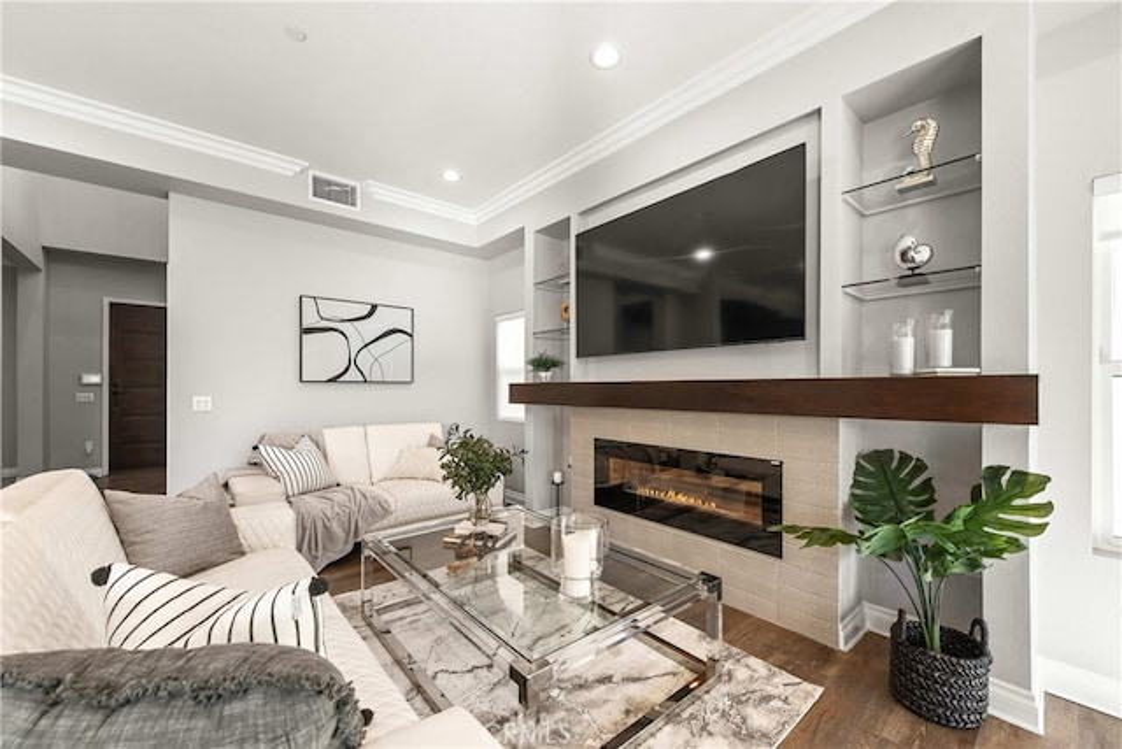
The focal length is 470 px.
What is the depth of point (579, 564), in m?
1.77
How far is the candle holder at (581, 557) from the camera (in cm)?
178.2
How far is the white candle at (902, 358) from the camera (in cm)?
188.5
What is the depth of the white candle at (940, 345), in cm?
182.7
